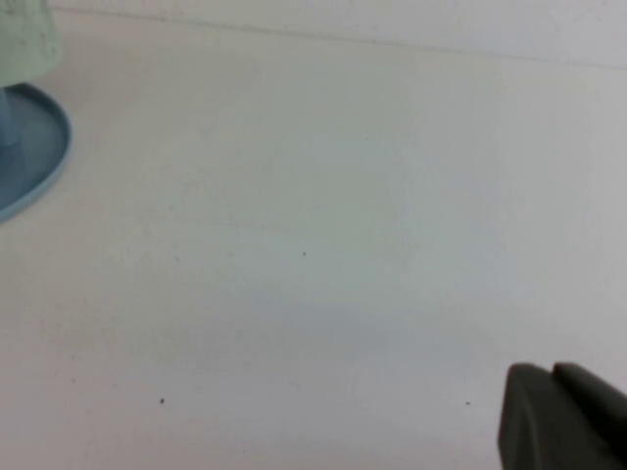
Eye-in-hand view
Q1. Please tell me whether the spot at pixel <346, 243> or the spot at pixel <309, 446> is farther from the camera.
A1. the spot at pixel <346, 243>

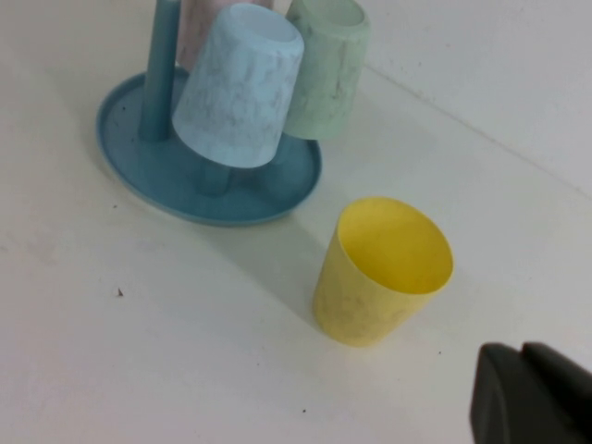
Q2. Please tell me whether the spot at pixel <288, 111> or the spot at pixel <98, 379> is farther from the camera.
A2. the spot at pixel <288, 111>

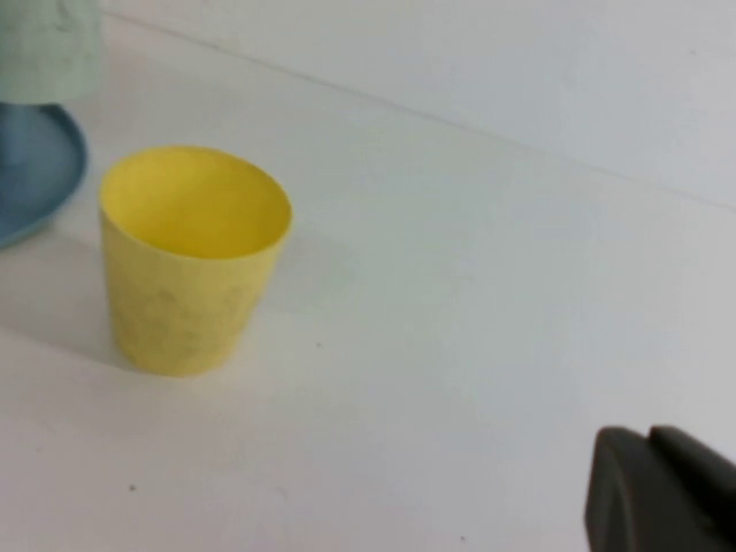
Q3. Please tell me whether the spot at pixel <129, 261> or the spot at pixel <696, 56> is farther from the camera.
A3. the spot at pixel <696, 56>

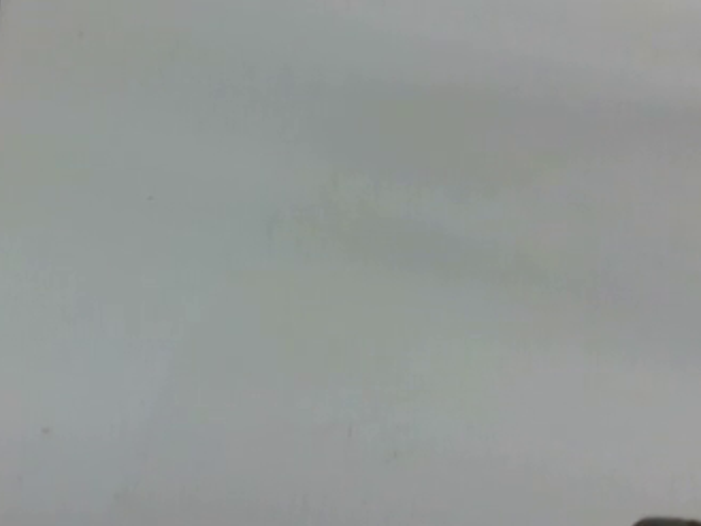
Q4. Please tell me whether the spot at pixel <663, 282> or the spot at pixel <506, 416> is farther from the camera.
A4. the spot at pixel <663, 282>

